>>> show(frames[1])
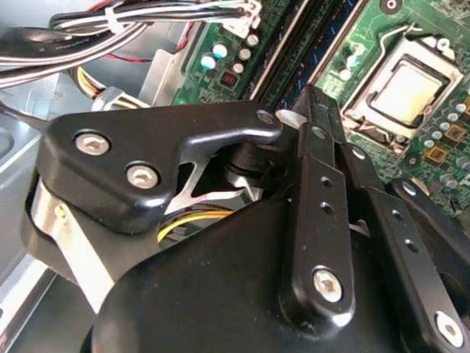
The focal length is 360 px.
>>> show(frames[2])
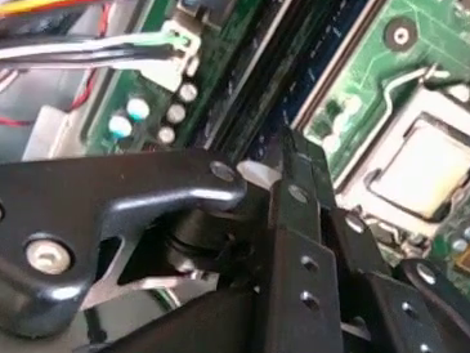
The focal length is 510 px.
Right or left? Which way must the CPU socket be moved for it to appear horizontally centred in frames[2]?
Left
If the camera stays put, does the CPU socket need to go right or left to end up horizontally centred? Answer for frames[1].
Left
